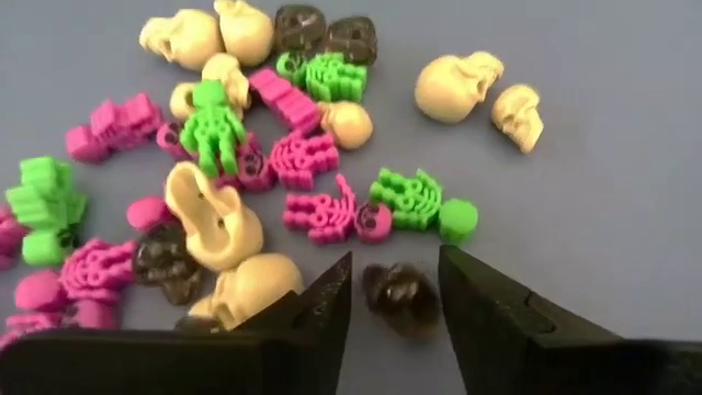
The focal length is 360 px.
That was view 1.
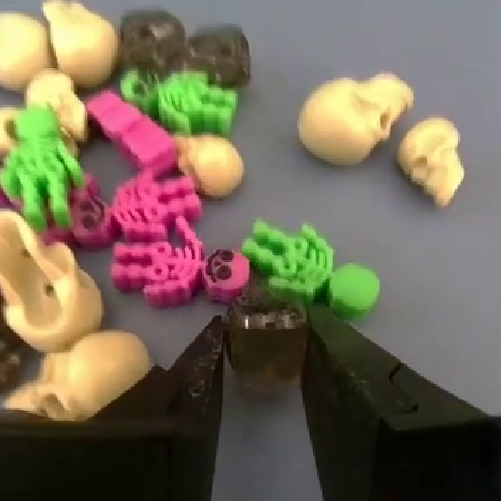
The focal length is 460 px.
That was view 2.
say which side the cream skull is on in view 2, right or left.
right
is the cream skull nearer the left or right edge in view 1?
right
